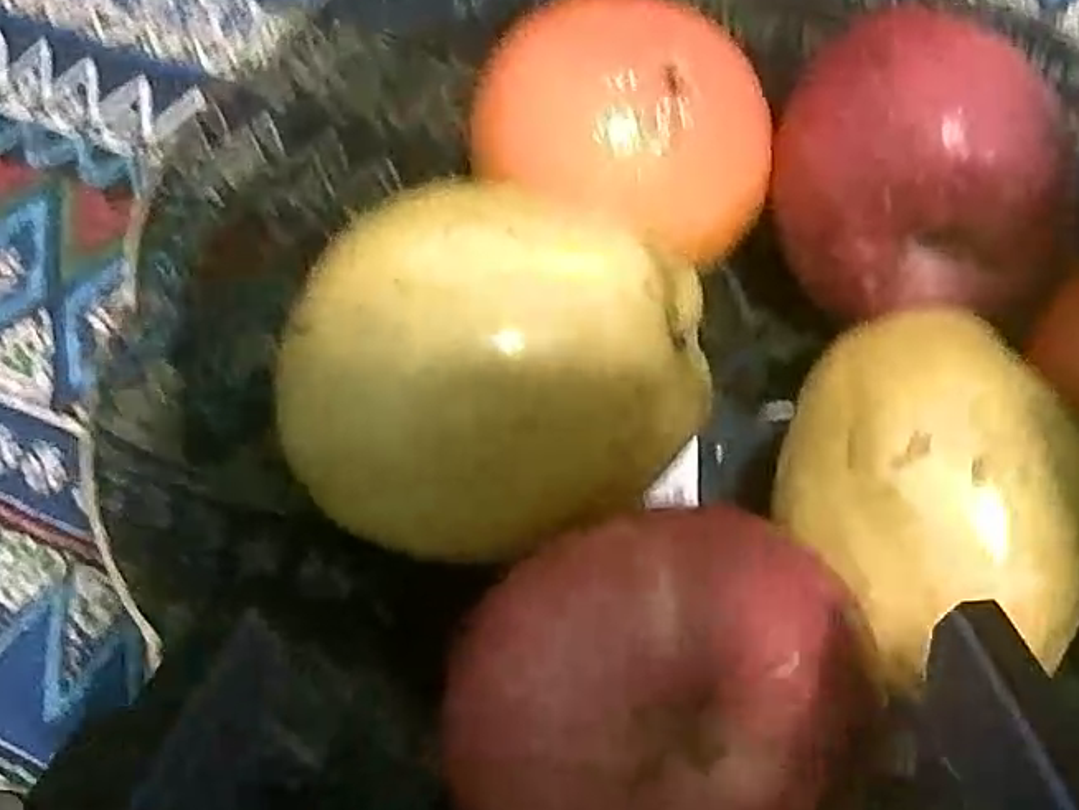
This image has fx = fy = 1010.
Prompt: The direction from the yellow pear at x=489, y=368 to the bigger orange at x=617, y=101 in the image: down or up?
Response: Up.

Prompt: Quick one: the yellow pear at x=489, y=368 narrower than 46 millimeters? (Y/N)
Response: N.

